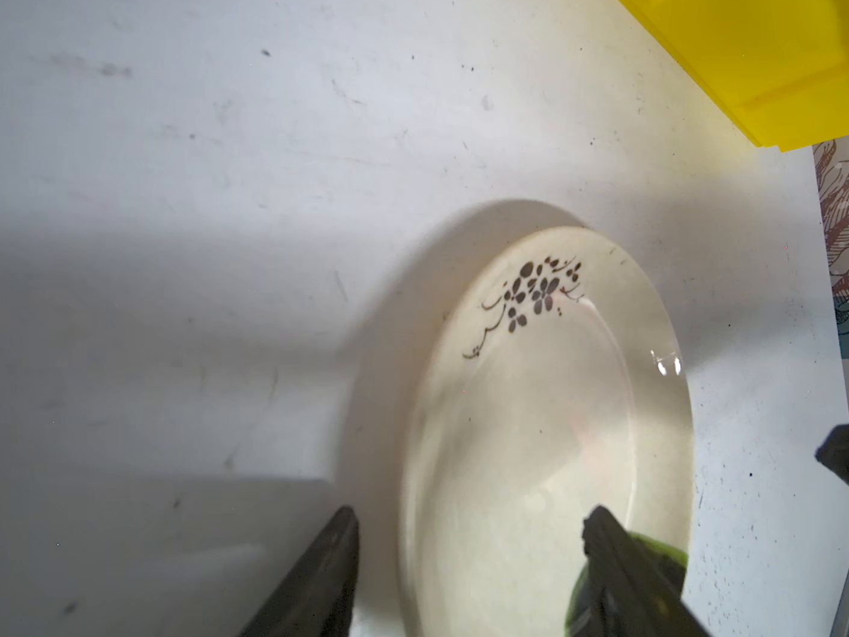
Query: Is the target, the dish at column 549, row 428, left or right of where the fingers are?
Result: The side of the gripper that the dish at column 549, row 428 is on is the right.
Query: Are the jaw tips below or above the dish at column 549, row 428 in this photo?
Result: In the photo, the jaw tips are below the dish at column 549, row 428.
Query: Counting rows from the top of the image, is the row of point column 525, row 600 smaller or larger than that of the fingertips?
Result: The row number is larger for point column 525, row 600.
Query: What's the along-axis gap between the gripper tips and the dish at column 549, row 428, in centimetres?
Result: Only counting the approach direction, the dish at column 549, row 428 is forward of the fingertip plane by 4.5 centimetres.
